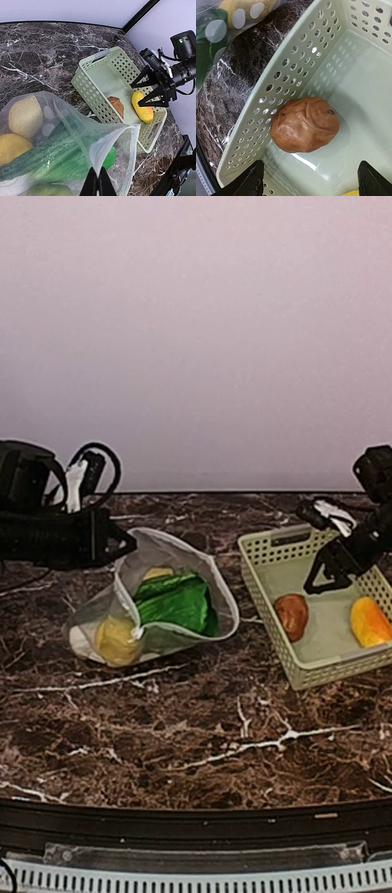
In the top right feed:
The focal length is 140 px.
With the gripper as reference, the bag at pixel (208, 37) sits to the left.
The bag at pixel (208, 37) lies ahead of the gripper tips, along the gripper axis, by 82 millimetres.
